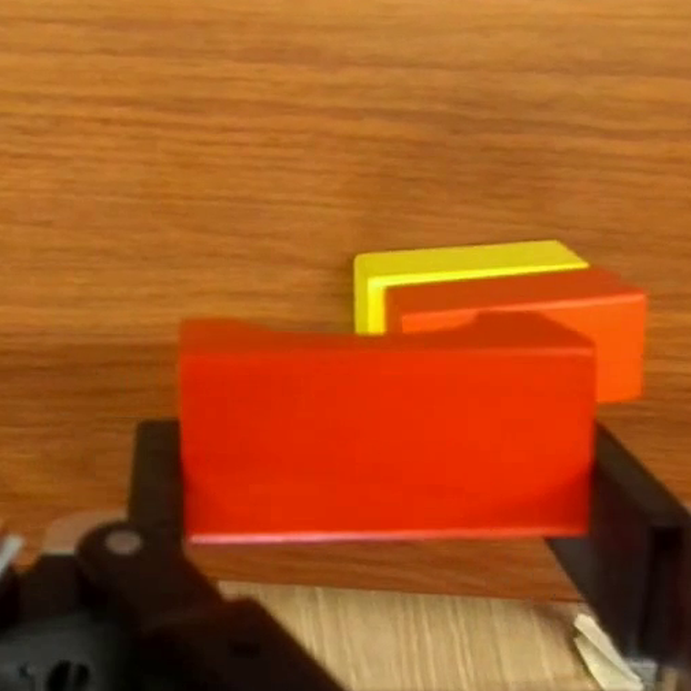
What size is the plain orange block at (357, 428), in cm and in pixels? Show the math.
Actual span ≈ 6.0 cm
Edge pixels: (181, 432), (593, 424)
Apparent span = √((593 − 181)² + (432 − 424)²) = 412 px
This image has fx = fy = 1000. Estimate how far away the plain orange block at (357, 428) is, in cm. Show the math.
Depth = focal length × actual span ÷ apparent span = 1000 × 6.0 ÷ 412 = 14.6 cm
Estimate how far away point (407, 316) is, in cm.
25.7
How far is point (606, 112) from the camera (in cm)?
29.6
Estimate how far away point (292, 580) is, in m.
0.361
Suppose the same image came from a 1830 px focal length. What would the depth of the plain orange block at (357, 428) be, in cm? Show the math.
Depth = focal length × actual span ÷ apparent span = 1830 × 6.0 ÷ 412 = 26.7 cm
